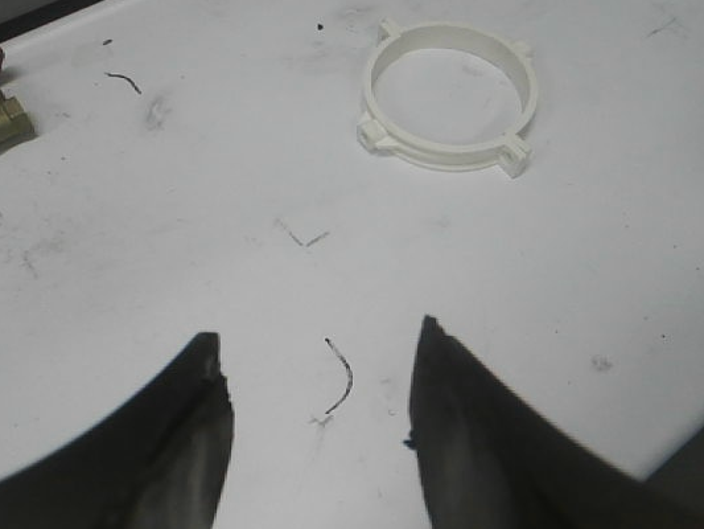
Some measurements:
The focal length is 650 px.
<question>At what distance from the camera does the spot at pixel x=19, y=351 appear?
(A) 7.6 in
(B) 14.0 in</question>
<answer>(B) 14.0 in</answer>
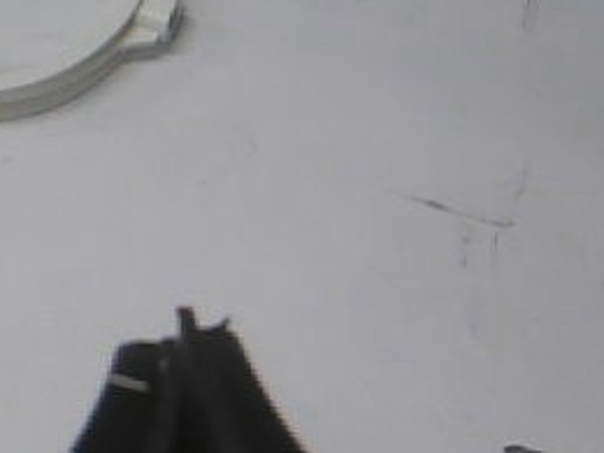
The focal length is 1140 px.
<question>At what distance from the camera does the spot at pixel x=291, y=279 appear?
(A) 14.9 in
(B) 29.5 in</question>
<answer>(A) 14.9 in</answer>
